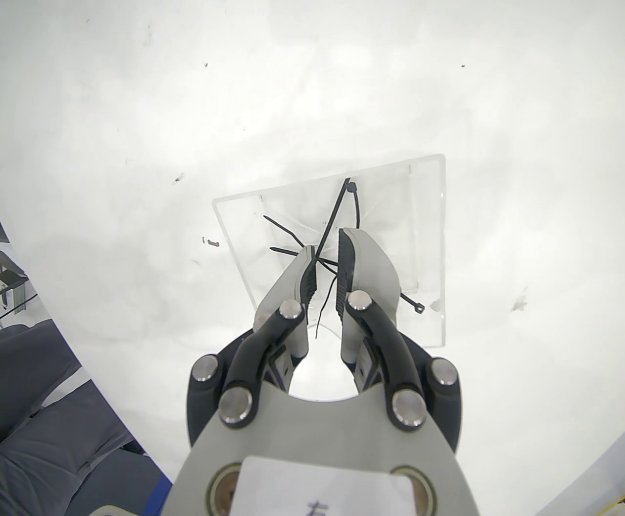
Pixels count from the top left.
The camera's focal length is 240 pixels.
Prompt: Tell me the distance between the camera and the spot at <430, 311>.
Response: Roughly 5.9 inches.

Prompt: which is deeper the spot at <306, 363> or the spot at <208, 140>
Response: The spot at <306, 363>.

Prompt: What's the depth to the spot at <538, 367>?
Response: Roughly 6.4 inches.

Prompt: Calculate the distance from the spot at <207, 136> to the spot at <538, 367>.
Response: Roughly 10.6 inches.

